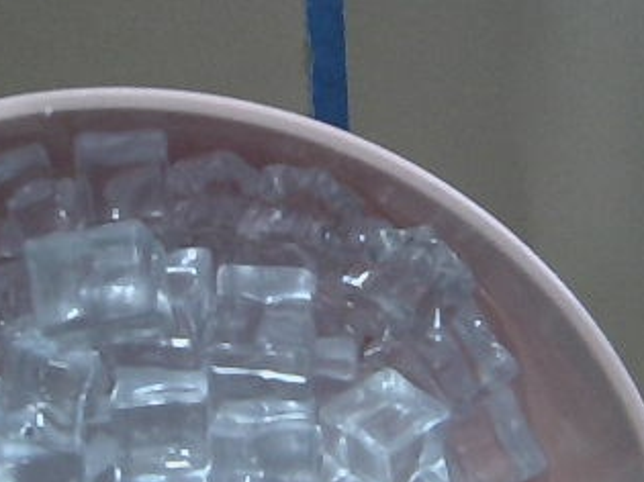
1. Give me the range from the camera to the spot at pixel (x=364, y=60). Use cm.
25.2
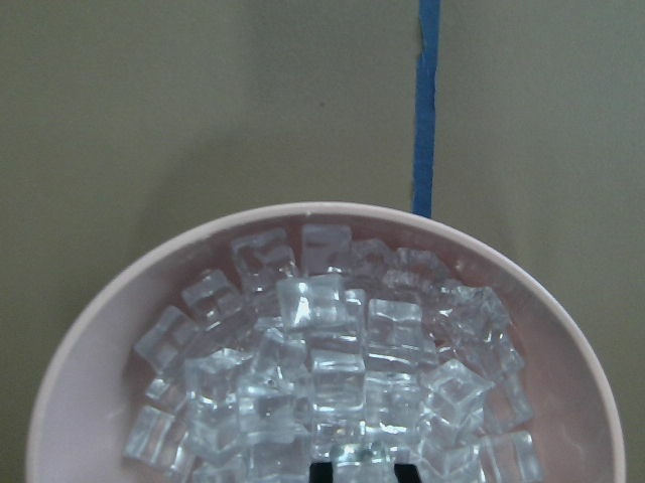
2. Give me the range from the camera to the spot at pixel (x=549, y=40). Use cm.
22.7
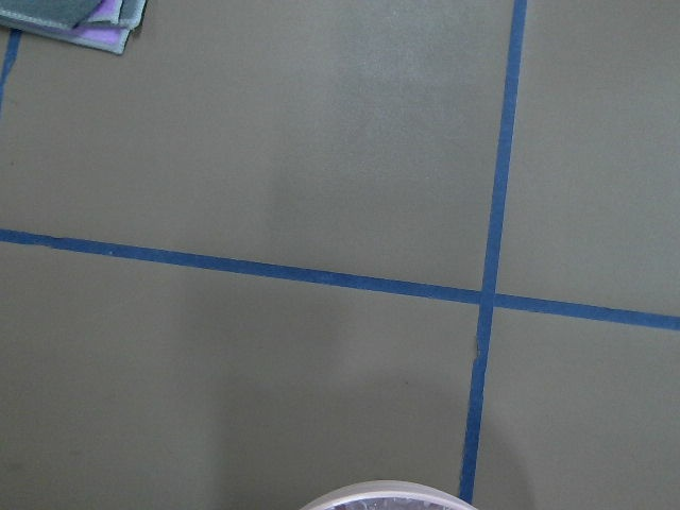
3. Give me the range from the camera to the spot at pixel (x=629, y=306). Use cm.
36.0
